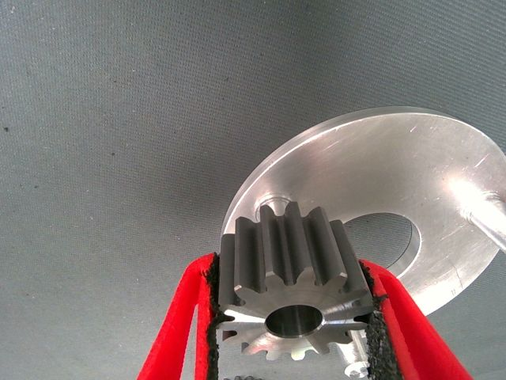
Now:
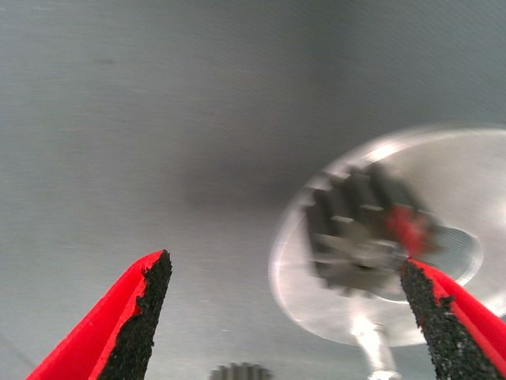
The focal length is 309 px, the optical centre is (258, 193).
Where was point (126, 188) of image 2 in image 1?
[64, 235]
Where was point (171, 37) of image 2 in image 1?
[55, 97]
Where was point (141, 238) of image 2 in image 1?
[95, 277]
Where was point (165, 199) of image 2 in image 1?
[103, 238]
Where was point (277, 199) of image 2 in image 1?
[205, 217]
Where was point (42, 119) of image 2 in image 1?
out of view
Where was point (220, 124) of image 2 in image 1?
[127, 162]
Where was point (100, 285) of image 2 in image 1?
[73, 327]
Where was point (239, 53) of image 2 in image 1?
[120, 97]
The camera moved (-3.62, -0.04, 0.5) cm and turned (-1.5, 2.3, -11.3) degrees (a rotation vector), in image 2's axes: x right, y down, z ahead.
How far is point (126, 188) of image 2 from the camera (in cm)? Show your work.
Same point in image 1: (64, 235)
Lens distortion: small
With the camera's turn undone = (64, 235) rotated by (1.5, -2.3, 11.3) degrees = (43, 187)
Disparity in x = 43 − 126 = -83 px
Pixels from centre = 43 − 258 = -215 px
Depth = (focal length × move right − pixels from centre × move ahead) / disparity = (309 × (-3.62) − (-215) × 0.5) / (-83) = (-1118.58 − (-107.5)) / (-83) = -1011.08 / (-83) = 12.2 cm
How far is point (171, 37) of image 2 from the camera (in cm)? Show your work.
Same point in image 1: (55, 97)
Lens distortion: small
With the camera's turn undone = (55, 97) rotated by (1.5, -2.3, 11.3) degrees = (59, 45)
Disparity in x = 59 − 171 = -112 px
Pixels from centre = 59 − 258 = -199 px
Depth = (focal length × move right − pixels from centre × move ahead) / disparity = (309 × (-3.62) − (-199) × 0.5) / (-112) = (-1118.58 − (-99.5)) / (-112) = -1019.08 / (-112) = 9.1 cm
